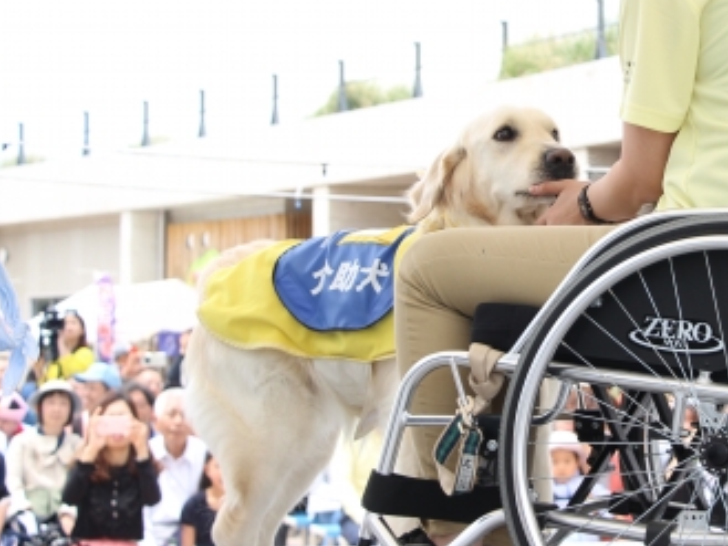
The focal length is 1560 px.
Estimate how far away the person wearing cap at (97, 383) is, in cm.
875.8
